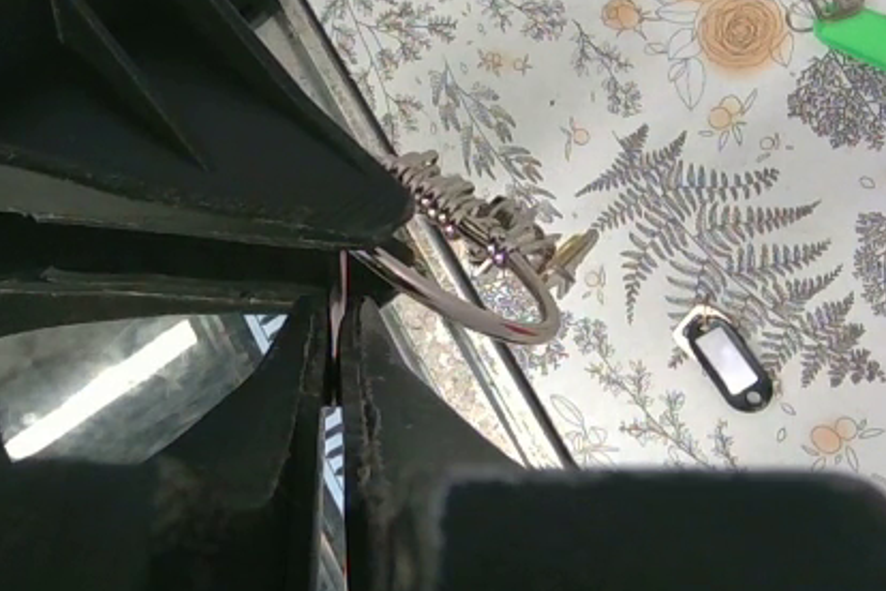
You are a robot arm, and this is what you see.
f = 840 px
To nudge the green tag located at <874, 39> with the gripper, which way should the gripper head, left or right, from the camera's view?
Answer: Right.
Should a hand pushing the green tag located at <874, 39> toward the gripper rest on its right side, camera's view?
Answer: Yes.
